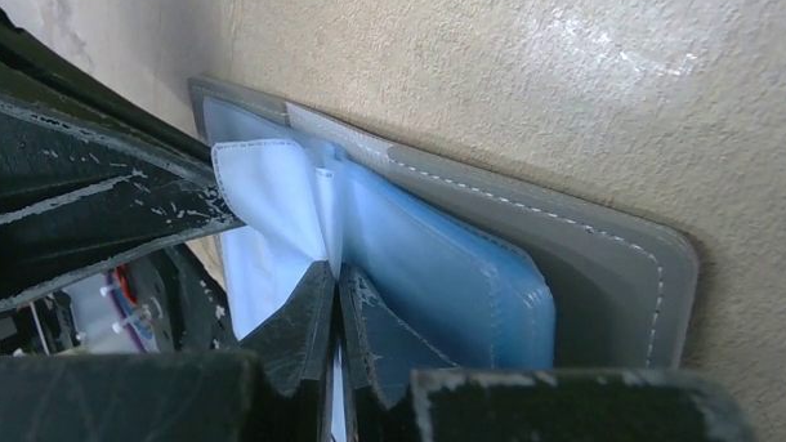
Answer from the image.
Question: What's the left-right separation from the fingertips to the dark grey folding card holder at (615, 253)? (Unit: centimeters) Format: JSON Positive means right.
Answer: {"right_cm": 4.3}

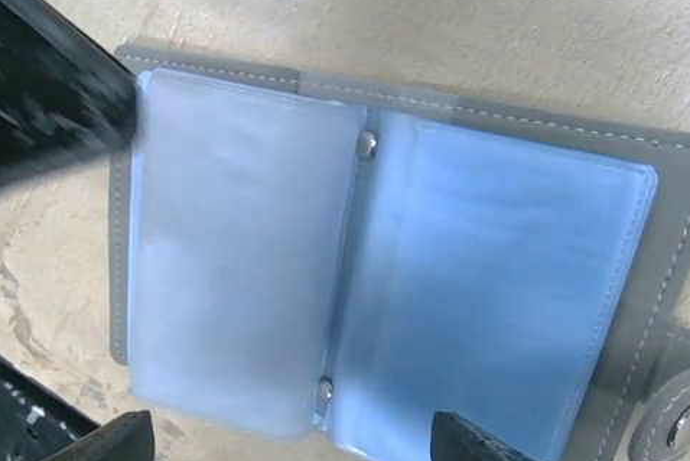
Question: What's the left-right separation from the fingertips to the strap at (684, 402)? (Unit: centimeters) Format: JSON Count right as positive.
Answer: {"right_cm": 9.7}

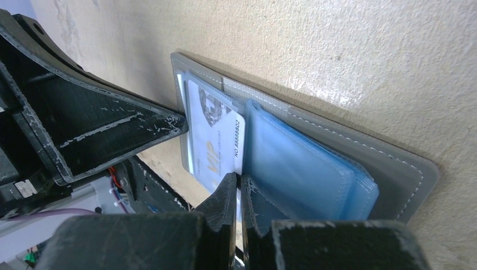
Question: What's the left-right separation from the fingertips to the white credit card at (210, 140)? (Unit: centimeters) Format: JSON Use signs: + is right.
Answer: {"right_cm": -1.9}

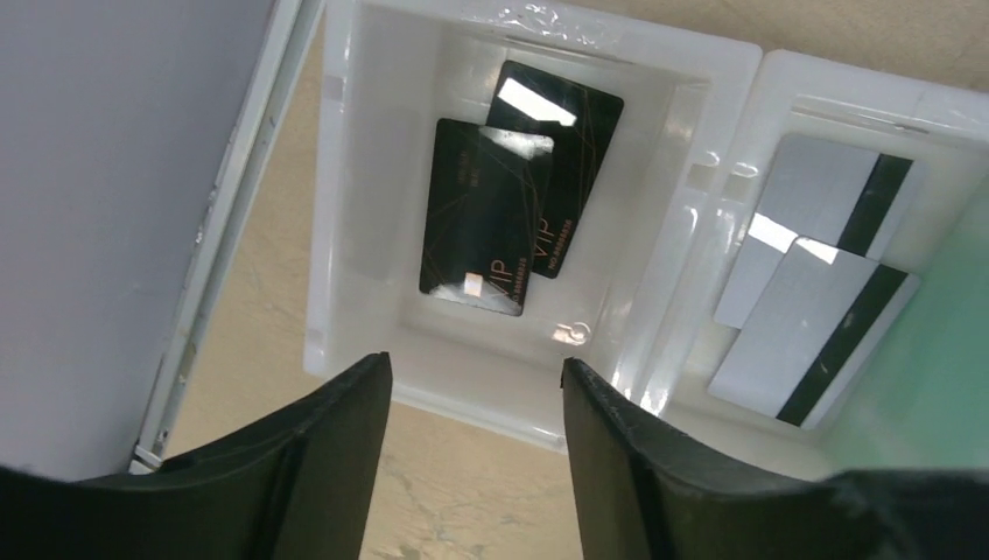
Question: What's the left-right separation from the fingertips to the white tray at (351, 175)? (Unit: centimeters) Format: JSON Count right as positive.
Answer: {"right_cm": -4.3}

